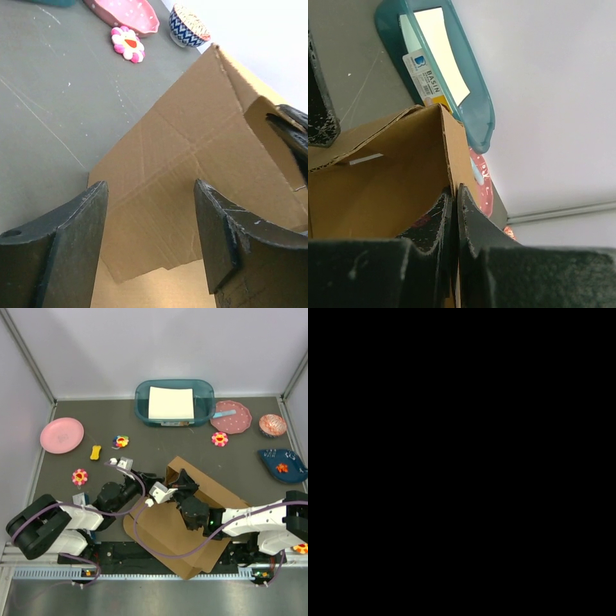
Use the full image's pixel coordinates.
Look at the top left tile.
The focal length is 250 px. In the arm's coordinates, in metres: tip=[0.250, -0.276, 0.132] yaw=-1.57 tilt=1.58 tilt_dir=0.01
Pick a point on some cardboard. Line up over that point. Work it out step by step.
Cardboard: at (196, 154)
Where the gripper would land: (73, 246)
Error right in the image ≈ 0.014 m
Error up in the image ≈ 0.012 m
Image right, in the arm's axes = (cos(yaw), sin(yaw)) = (cos(-1.57), sin(-1.57)) = (0.001, -1.000)
Image up, in the arm's axes = (-sin(yaw), cos(yaw)) = (1.000, 0.001)
Move = error right × image right + error up × image up = 0.014 × (0.001, -1.000) + 0.012 × (1.000, 0.001) = (0.012, -0.014) m
Goal = tip + move = (0.250, -0.276) + (0.012, -0.014) = (0.262, -0.290) m
Distance to move = √(0.012² + (-0.014)²) = 0.018 m
Lined up to begin with (within 0.02 m)? 0.018 < 0.02, so yes
